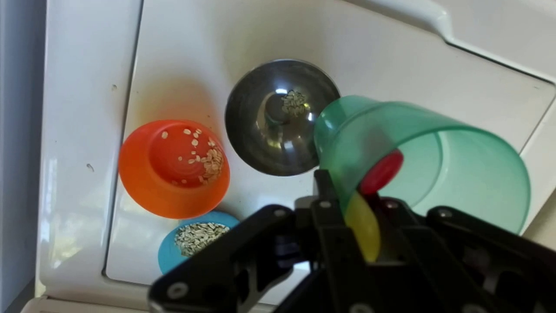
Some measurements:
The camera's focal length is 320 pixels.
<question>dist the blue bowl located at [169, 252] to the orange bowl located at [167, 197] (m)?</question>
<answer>Approximately 0.077 meters.</answer>
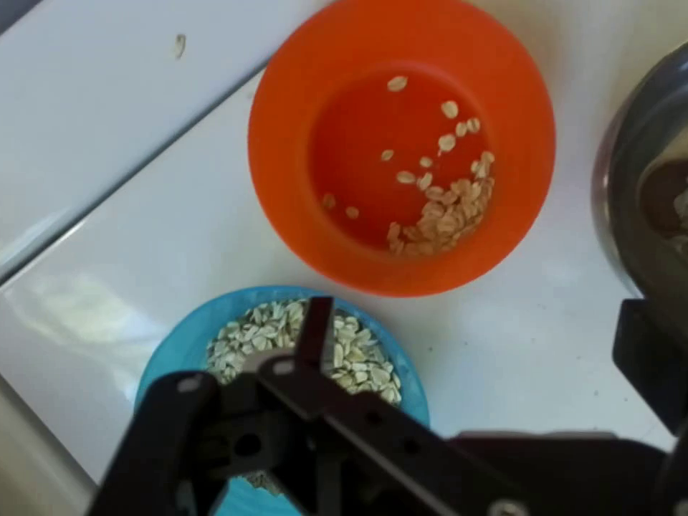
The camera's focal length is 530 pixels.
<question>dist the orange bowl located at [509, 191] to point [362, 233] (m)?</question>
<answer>Approximately 0.069 meters.</answer>
